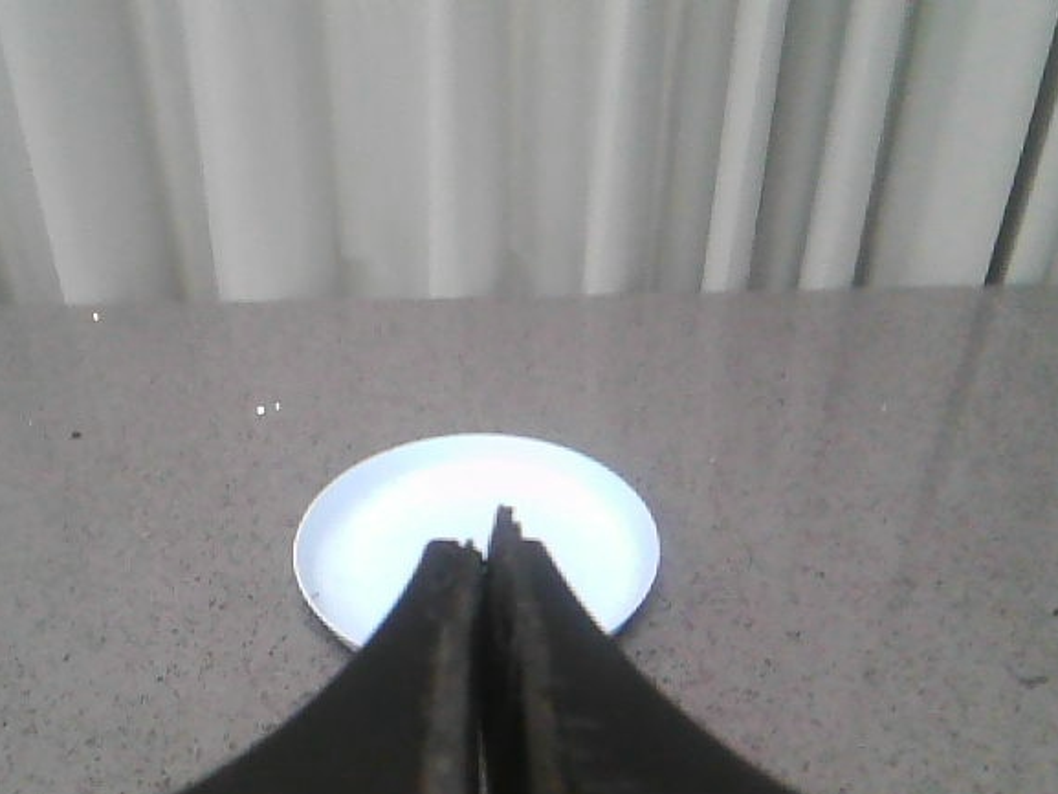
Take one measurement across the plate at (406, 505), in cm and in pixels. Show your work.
Actual span ≈ 18.4 cm
Opposite edges: (294, 547), (655, 527)
Span in pixels = √((655 − 294)² + (547 − 527)²) = 362 px
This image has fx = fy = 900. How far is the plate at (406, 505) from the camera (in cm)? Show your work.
Depth = focal length × actual span ÷ span in pixels = 900 × 18.4 ÷ 362 = 45.7 cm
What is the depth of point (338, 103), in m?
0.71
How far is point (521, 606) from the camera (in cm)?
10.0
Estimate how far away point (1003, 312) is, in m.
0.72
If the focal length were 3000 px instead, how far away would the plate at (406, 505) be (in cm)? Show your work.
Depth = focal length × actual span ÷ span in pixels = 3000 × 18.4 ÷ 362 = 152.5 cm
